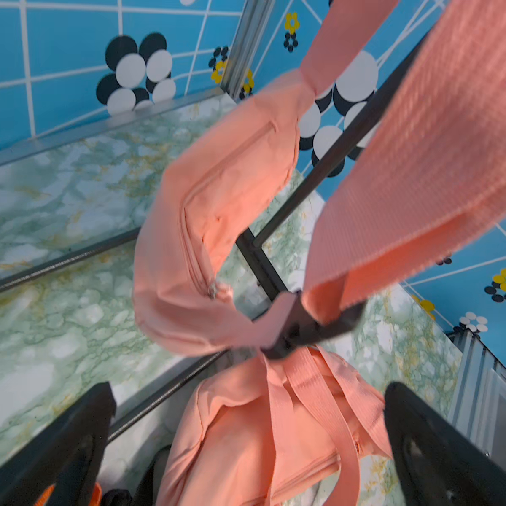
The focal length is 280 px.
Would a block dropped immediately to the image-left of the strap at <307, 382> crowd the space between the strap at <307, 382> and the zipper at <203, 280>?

yes

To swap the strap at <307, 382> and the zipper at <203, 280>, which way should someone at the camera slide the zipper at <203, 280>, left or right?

right

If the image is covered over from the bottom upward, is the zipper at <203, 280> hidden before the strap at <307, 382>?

no

